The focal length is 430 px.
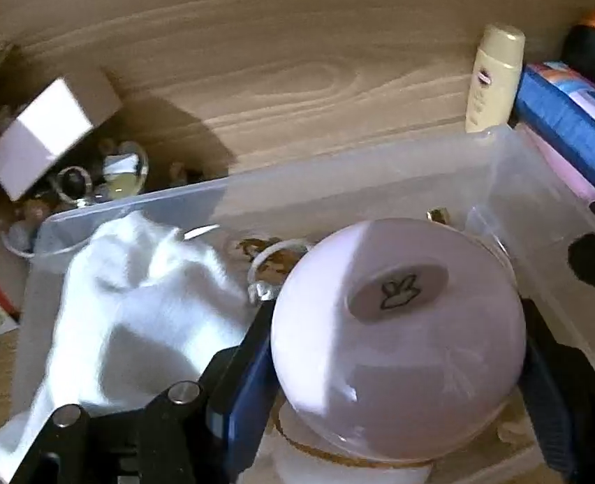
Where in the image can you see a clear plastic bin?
(373, 174)

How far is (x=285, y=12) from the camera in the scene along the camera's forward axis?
0.847 ft

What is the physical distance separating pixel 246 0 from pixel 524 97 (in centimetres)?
22.4

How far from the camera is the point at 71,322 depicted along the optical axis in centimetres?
12.2

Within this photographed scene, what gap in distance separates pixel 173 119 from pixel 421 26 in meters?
0.196

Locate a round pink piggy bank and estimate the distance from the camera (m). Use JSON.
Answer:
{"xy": [397, 342], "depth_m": 0.081}

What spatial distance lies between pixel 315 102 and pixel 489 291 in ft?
0.839

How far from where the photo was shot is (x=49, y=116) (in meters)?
0.196

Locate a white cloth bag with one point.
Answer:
(135, 307)

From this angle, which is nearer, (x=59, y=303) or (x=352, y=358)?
(x=352, y=358)

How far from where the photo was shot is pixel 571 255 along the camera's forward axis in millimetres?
122

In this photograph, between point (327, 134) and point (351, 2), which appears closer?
point (351, 2)

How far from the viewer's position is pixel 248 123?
31.1cm

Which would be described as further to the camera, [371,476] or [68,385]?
[371,476]

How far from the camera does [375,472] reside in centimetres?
14.2

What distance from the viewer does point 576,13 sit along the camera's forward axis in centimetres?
29.2

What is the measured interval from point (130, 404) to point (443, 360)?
0.087 metres

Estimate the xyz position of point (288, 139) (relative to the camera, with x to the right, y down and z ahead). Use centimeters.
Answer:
(-0.8, -7.9, 32.8)

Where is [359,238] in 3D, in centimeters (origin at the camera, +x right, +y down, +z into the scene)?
(1.4, -0.1, 9.7)

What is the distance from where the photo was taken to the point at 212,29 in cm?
25.5
